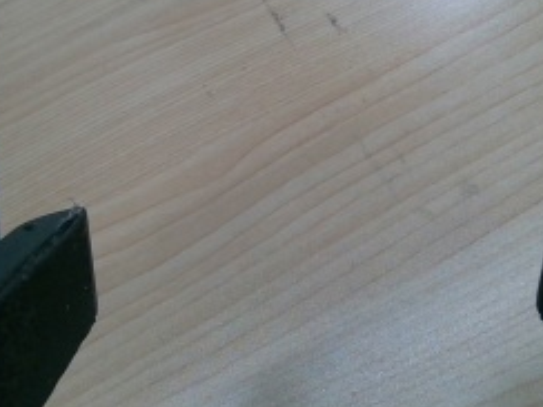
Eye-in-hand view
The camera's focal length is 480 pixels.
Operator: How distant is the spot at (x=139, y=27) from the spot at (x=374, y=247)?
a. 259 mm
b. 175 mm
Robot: b.
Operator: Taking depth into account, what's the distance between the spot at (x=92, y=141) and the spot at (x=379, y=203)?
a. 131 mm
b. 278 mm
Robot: a.
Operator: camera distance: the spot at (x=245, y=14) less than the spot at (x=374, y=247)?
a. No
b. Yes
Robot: a.
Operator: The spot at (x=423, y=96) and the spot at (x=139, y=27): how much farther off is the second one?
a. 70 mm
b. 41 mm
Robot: a.
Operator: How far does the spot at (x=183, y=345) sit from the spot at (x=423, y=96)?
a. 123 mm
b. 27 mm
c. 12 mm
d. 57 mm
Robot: a.
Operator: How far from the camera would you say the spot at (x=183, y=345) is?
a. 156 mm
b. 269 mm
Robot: a.
